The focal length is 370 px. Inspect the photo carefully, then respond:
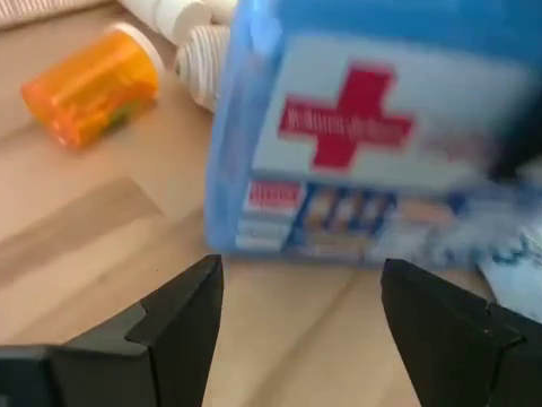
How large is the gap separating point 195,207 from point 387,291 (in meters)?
0.132

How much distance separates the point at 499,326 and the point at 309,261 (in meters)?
0.143

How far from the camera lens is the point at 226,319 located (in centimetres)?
17.8

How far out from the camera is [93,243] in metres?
0.183

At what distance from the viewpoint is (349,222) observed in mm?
166

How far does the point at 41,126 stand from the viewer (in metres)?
0.211

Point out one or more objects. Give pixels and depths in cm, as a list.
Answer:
- blurred first-aid pouch [374, 143]: 13.0 cm

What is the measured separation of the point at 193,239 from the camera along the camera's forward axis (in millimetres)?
197

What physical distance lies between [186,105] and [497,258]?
21.2 cm

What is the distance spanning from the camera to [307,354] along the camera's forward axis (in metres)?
0.179

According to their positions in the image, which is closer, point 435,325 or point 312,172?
point 435,325

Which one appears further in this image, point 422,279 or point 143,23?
point 143,23

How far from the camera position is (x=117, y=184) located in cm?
20.3

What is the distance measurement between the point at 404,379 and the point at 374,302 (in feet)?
0.132

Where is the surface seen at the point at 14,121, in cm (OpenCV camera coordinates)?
(-14.8, -4.7, 20.8)

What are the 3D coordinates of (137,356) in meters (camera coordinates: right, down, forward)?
(-0.020, 0.023, 0.053)

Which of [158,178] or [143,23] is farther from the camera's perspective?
[143,23]

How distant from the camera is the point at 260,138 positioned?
0.417 feet
